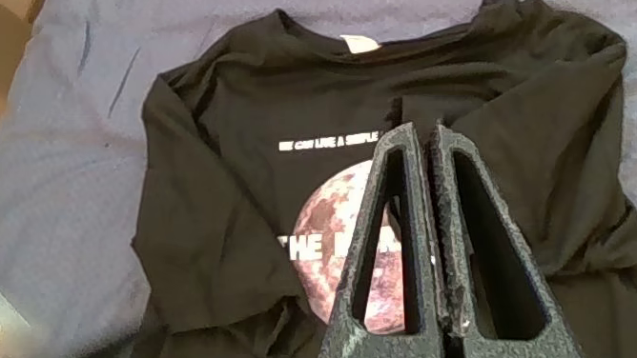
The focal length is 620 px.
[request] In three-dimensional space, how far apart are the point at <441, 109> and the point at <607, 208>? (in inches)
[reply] 5.8 inches
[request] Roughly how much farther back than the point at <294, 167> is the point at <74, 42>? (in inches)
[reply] 5.8 inches
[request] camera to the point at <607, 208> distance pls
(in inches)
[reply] 16.3 inches
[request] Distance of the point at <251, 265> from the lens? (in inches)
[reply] 19.8 inches
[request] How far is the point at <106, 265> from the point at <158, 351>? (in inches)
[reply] 3.9 inches
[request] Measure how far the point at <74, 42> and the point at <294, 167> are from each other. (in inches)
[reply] 12.2 inches
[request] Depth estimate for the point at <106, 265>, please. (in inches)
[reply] 21.9 inches
